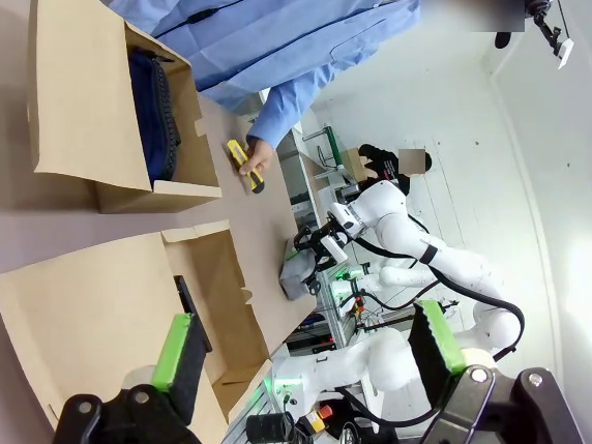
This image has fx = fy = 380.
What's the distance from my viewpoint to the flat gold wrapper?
not in frame

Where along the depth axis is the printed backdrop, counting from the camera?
not in frame

what is distance of the knife to the camera
0.892 m

Out of the surface at (x=242, y=404) and the surface at (x=311, y=422), which one is the farther away?
the surface at (x=311, y=422)

I'm trying to figure out if the surface at (x=3, y=42) or the navy pouch is closer to the camera. Which?
the surface at (x=3, y=42)

Between the surface at (x=94, y=209) and the surface at (x=4, y=64), how far is it?
0.210 m

